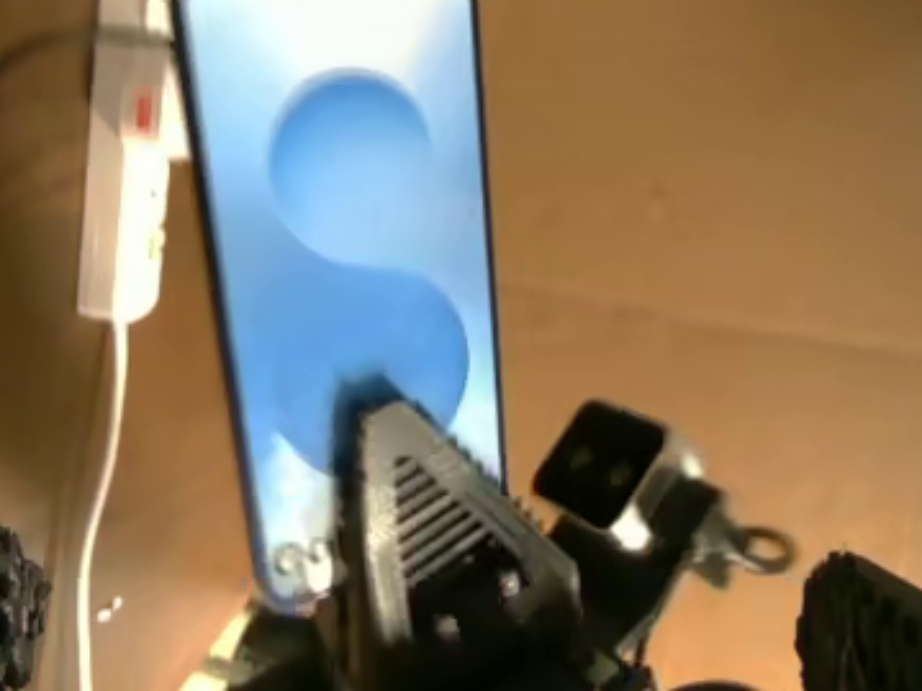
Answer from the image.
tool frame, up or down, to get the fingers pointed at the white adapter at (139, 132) Down.
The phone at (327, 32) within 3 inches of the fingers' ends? No.
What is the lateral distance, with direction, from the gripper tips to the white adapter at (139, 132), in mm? Left 151 millimetres.
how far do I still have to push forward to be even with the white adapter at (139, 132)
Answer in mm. About 367 millimetres.
